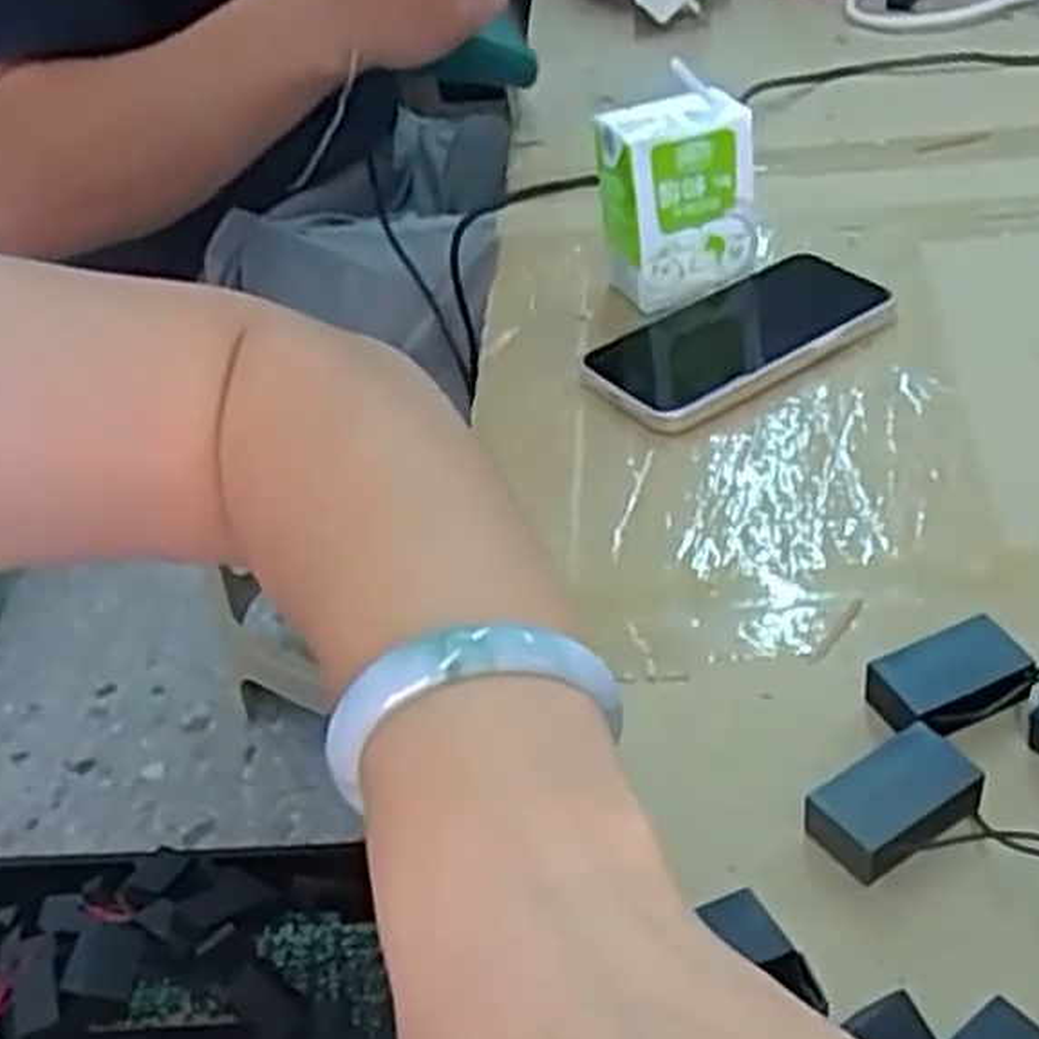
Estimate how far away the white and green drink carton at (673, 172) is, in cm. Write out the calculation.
Edge pixels: (672, 62), (692, 302)
Real size ~ 11.6 cm
Size in the image = sqrt((692 - 672)**2 + (302 - 62)**2) = 241 px
Focal length ~ 1240 px
Distance from the camera = focal length * real size / size in the image = 1240 * 11.6 / 241 = 59.7 cm
